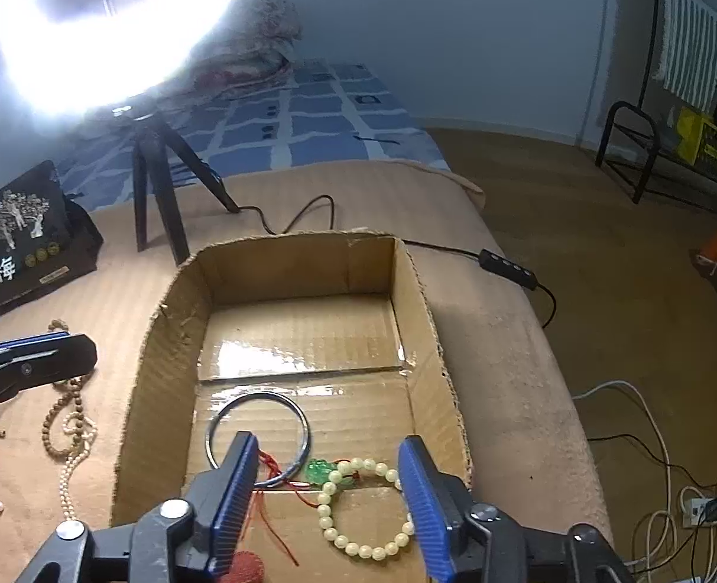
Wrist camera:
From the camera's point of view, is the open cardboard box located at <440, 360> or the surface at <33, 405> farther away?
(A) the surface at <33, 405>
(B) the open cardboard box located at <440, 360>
A
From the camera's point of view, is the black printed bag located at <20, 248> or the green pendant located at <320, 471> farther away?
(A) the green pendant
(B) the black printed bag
B
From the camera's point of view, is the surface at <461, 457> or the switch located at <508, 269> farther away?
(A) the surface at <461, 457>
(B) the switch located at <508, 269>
B
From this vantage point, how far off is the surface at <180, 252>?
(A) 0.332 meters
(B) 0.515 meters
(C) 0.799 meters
A
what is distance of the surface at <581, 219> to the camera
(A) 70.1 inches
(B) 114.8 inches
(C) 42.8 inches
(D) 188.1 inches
C
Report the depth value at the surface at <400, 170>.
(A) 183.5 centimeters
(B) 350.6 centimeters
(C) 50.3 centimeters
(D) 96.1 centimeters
C
